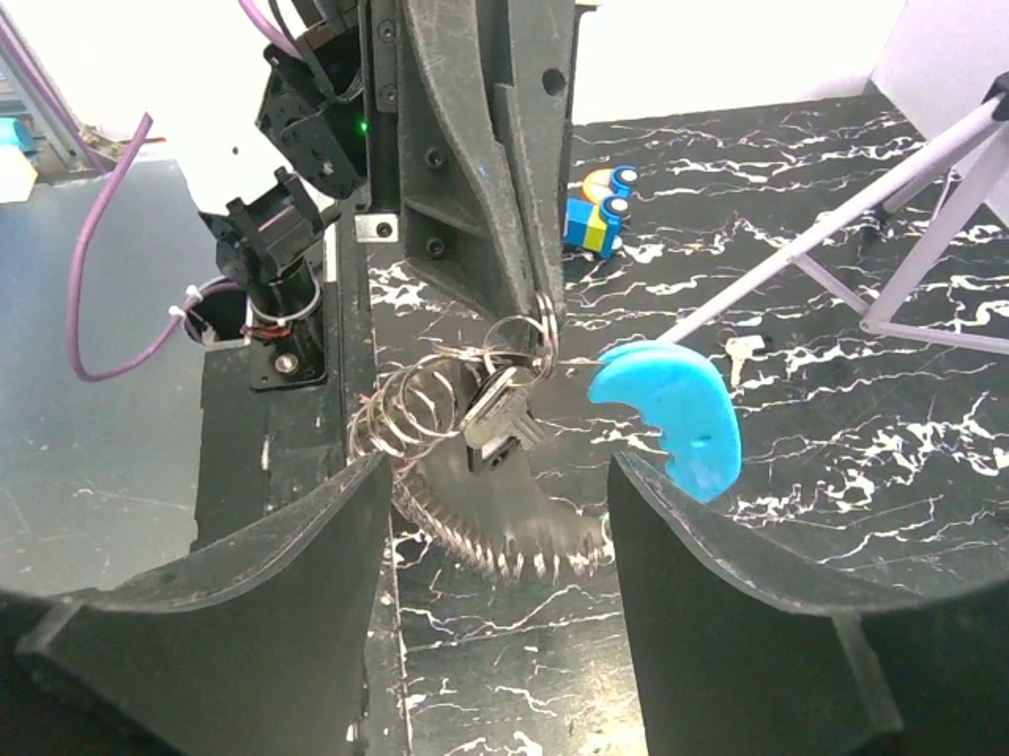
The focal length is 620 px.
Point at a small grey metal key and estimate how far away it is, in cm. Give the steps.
Position in the image: (498, 413)
Opposite edges: (460, 425), (527, 406)
Size in the image = √((527 − 460)² + (425 − 406)²) = 70 px
Actual size ≈ 1.8 cm
Distance = focal length × actual size / size in the image = 620 × 1.8 / 70 = 15.9 cm
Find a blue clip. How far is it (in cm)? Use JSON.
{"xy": [673, 386], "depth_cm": 16.9}
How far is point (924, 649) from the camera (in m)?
0.042
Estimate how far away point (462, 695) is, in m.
0.418
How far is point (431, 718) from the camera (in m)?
0.410
